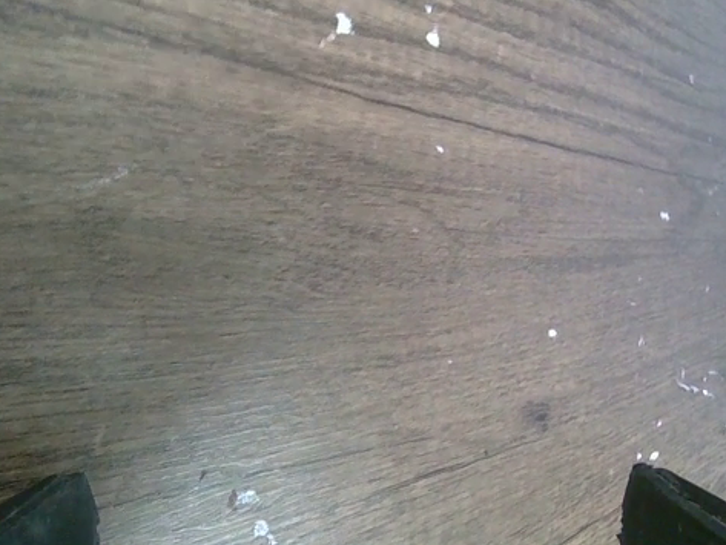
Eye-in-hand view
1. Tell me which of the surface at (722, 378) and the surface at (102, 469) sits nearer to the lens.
The surface at (102, 469).
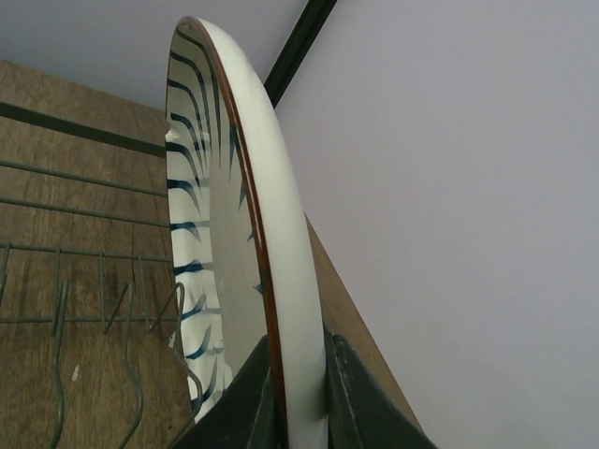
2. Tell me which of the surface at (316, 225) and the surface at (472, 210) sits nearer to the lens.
The surface at (472, 210).
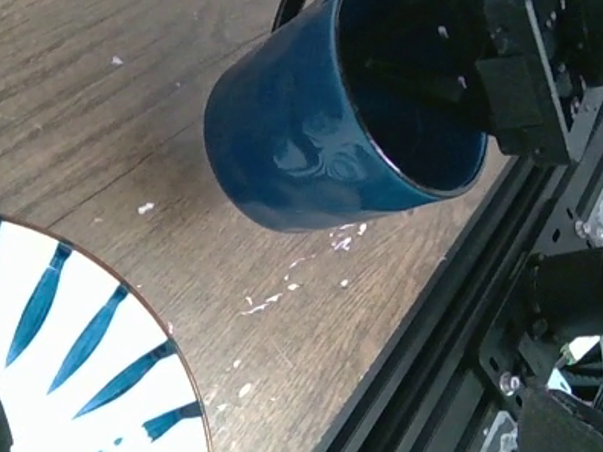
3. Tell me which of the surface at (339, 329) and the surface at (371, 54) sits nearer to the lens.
The surface at (371, 54).
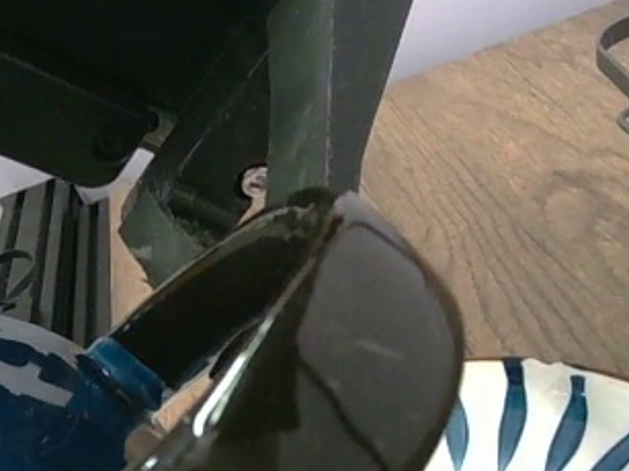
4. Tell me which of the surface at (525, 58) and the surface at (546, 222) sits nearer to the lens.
The surface at (546, 222).
